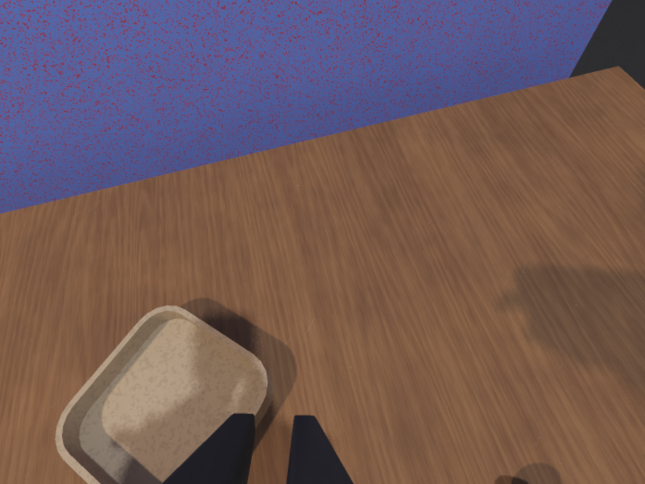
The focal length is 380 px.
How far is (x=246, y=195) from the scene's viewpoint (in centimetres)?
34.6

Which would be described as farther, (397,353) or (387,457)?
(397,353)

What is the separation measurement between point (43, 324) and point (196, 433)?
0.160 m

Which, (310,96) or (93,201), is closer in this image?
(93,201)

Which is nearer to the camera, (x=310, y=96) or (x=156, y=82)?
(x=156, y=82)

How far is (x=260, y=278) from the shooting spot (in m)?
0.302

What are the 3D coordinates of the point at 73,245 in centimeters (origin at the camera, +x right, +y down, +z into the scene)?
(-22.1, 0.3, 33.2)

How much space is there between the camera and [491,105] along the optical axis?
0.382 m

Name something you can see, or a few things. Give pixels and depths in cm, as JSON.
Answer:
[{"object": "tray", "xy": [158, 402], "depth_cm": 25.6}]

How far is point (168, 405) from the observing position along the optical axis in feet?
0.835

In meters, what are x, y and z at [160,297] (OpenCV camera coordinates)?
(-0.130, 0.044, 0.300)

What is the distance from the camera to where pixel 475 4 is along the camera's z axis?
1.199ft

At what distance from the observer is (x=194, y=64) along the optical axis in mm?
346

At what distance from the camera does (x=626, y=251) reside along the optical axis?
0.291 meters

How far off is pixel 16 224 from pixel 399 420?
376 mm

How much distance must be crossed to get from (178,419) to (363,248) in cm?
18.2

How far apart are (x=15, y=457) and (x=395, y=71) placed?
46.1cm

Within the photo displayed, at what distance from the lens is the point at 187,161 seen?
0.439 meters
